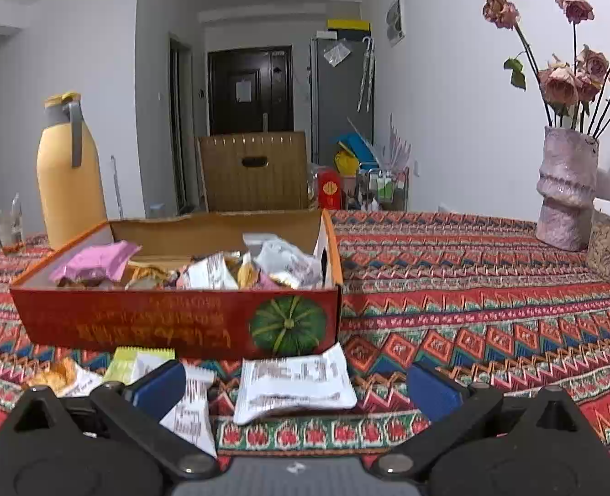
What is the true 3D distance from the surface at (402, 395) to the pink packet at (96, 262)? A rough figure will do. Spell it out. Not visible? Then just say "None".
thirty-one centimetres

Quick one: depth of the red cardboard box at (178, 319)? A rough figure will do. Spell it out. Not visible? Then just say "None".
twenty-five centimetres

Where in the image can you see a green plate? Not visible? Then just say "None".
None

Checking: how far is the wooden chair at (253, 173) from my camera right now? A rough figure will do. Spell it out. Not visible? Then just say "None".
one hundred eighteen centimetres

